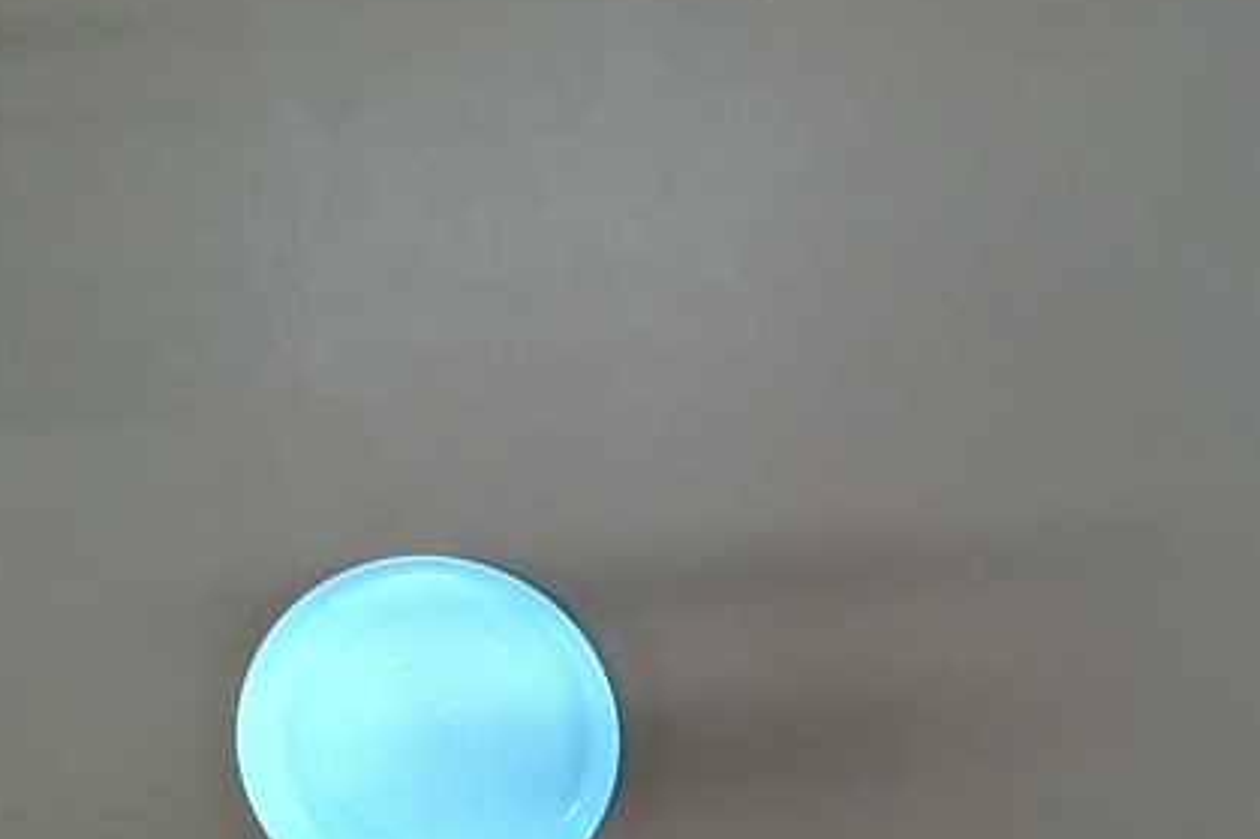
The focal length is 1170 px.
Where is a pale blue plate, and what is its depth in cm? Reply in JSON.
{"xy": [428, 714], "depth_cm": 57.8}
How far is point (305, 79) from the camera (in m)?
0.53
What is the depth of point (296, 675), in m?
0.57
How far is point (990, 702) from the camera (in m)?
0.58
